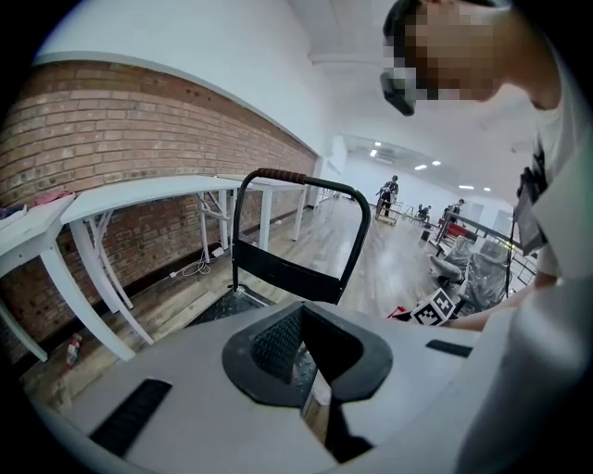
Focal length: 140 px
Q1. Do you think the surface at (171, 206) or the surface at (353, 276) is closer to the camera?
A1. The surface at (171, 206) is nearer.

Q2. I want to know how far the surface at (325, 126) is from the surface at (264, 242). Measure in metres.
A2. About 3.12 meters apart.

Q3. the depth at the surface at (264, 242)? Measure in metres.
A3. Somewhere near 1.12 meters.

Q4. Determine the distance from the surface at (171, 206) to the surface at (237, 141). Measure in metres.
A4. It's about 0.83 meters.

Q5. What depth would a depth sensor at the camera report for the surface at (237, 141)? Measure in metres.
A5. Depth: 1.12 meters.

